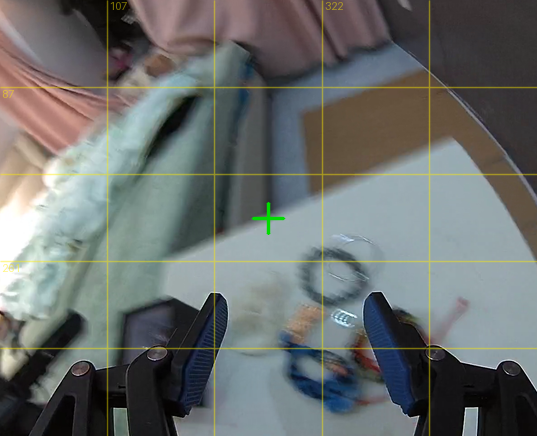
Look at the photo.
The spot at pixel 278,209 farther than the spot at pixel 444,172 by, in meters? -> It's 0.76 m deeper.
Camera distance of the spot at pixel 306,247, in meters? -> Close to 0.29 m.
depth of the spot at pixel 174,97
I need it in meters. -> Estimated at 0.74 m.
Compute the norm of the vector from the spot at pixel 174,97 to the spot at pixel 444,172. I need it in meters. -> 0.75 m or so.
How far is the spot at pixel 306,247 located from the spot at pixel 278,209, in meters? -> approx 0.72 m
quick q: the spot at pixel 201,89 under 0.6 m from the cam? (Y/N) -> N.
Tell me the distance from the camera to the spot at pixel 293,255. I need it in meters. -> I'd say 0.29 m.
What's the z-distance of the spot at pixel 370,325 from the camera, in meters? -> It's roughly 0.10 m from the lens.
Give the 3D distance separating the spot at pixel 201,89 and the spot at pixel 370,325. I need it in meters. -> Straight line: 0.87 m.
